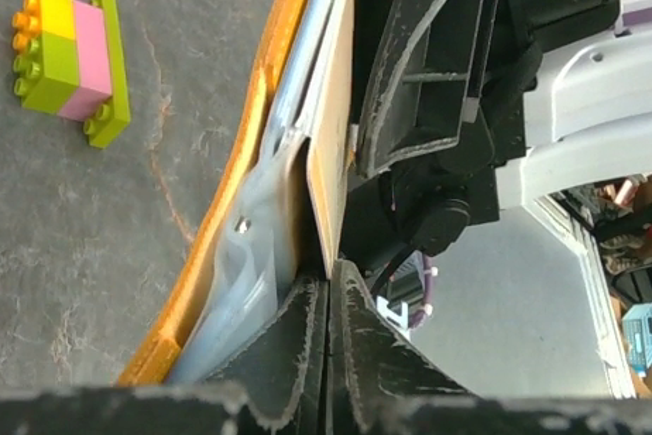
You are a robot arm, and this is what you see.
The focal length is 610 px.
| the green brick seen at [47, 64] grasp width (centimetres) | 3.0 |
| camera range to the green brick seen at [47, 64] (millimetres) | 324 |
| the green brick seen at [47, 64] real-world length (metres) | 0.043 |
